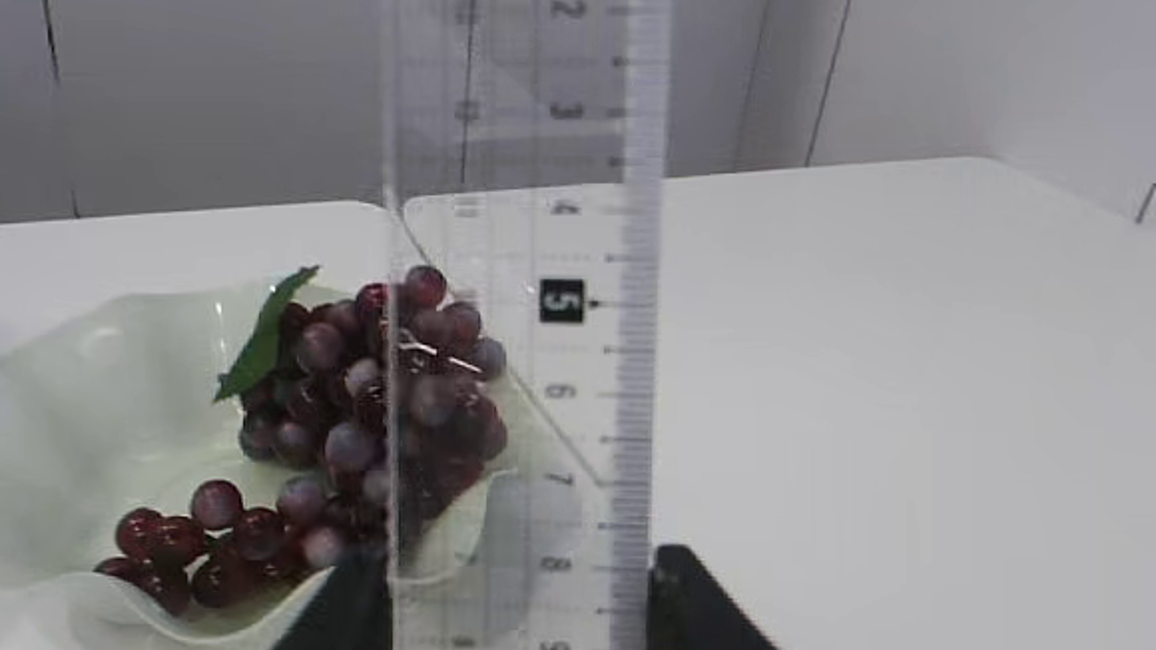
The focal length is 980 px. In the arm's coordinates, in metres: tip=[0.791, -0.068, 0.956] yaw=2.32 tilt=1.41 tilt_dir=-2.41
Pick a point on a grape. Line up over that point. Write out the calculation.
Grape: at (214, 501)
Going straight down, the gripper lands at: (513, 574)
Error right in the image ≈ -0.081 m
Error up in the image ≈ 0.186 m
Image right, in the arm's axes = (cos(yaw), sin(yaw)) = (cos(2.32), sin(2.32)) = (-0.681, 0.732)
Image up, in the arm's axes = (-sin(yaw), cos(yaw)) = (-0.732, -0.681)
Move = error right × image right + error up × image up = -0.081 × (-0.681, 0.732) + 0.186 × (-0.732, -0.681) = (-0.081, -0.186) m
Target = tip + move = (0.791, -0.068) + (-0.081, -0.186) = (0.710, -0.254) m
Length of the move = √((-0.081)² + (-0.186)²) = 0.203 m
Already lined up (within 0.02 m)? 0.203 ≥ 0.02, so no
